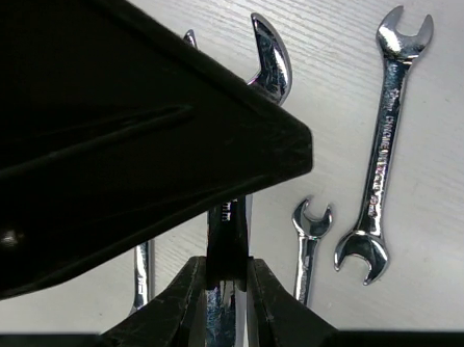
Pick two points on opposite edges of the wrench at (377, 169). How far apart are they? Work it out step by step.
Actual size ~ 12.7 cm
Edges: (361, 256), (404, 35)
Apparent size = sqrt((404 - 361)**2 + (256 - 35)**2) = 225 px
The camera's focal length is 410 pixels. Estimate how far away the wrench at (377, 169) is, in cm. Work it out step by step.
Depth = focal length * actual size / apparent size = 410 * 12.7 / 225 = 23.1 cm
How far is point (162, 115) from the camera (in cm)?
8.7
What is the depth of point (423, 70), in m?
0.224
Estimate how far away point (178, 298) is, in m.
0.101
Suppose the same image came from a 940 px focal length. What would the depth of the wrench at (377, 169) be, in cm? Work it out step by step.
Depth = focal length * actual size / apparent size = 940 * 12.7 / 225 = 53.1 cm
